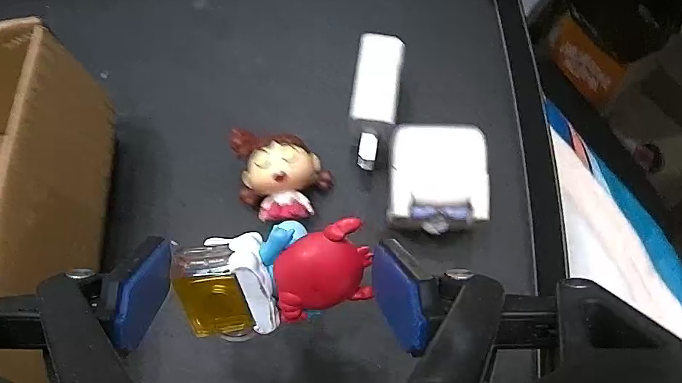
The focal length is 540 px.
If someone meant to list the yellow jar and the crab toy from right to left but mistakenly went left to right, which would they name first, the crab toy or the yellow jar? Answer: the yellow jar
When the yellow jar and the white cube adapter are slid together sideways, which edge of the white cube adapter makes contact, right or left? Answer: left
If a wiper moved rightward across the whole photo, which would it pass later, the crab toy or the white cube adapter? Answer: the white cube adapter
If the picture were flipped upside down, would the white charger be above the crab toy? Answer: no
